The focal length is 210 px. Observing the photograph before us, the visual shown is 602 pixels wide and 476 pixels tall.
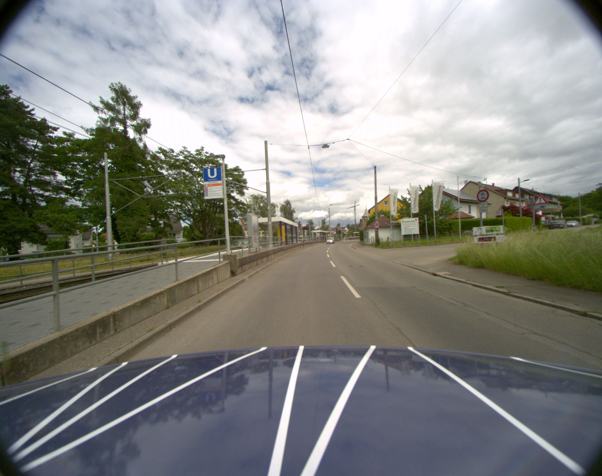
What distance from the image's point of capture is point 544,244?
7.82 metres

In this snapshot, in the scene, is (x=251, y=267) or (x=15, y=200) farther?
(x=15, y=200)

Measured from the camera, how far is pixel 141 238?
2136cm

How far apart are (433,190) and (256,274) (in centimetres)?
2912

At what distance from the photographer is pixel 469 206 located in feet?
117

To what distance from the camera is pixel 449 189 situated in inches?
1499

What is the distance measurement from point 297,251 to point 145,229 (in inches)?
639

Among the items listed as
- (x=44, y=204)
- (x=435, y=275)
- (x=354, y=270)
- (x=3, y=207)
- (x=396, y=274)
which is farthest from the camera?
(x=44, y=204)

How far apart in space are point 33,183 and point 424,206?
45.5 metres

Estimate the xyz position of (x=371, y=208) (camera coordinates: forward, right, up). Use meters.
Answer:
(55.70, 18.25, 8.46)

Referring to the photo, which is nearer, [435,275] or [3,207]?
[435,275]

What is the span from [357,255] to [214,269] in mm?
13544

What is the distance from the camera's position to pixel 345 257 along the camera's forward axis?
1747cm

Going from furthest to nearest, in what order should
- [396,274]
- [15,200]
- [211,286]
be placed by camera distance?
1. [15,200]
2. [396,274]
3. [211,286]

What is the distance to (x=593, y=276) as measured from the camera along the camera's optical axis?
5.06m

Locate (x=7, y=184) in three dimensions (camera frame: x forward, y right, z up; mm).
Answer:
(19742, -27535, 5194)

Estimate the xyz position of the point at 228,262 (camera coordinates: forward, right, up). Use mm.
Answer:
(7852, -2724, -807)

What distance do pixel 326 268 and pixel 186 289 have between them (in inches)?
293

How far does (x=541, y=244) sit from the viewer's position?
7.87 m

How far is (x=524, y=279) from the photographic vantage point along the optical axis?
647 centimetres

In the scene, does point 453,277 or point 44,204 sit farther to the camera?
point 44,204

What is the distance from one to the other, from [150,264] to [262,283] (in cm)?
1489

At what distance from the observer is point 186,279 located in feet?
18.8
